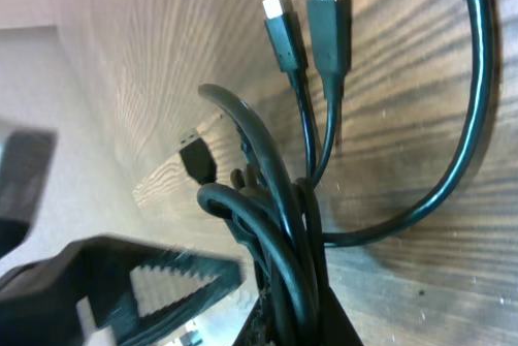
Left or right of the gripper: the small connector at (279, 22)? Left
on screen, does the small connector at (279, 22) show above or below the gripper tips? Above
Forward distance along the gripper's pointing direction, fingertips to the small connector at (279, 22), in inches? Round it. 3 inches
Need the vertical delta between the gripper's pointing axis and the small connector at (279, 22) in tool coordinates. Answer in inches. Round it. Up: 3 inches
